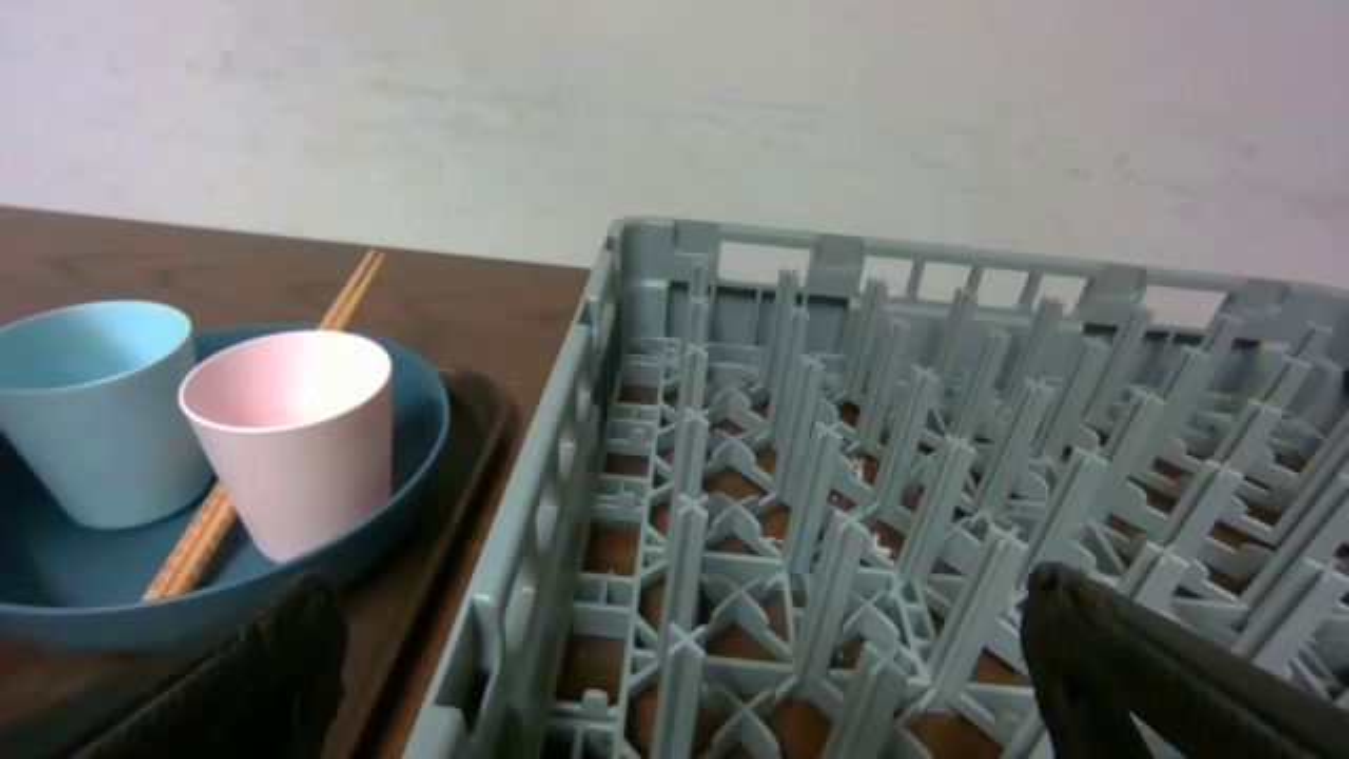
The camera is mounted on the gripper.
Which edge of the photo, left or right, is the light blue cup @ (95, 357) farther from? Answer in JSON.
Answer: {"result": "right"}
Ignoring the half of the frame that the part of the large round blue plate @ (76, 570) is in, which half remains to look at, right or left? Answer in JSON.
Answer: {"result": "right"}
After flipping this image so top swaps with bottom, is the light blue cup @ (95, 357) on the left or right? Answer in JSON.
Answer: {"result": "left"}
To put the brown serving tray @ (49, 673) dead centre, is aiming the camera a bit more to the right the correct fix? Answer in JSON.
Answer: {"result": "no"}
